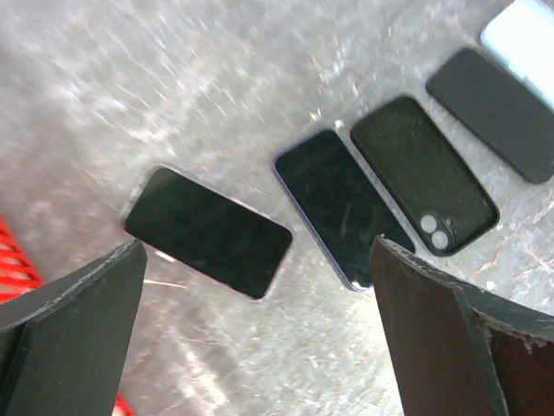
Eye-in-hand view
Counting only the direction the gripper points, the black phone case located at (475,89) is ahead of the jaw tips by ten inches.
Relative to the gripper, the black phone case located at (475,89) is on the right.
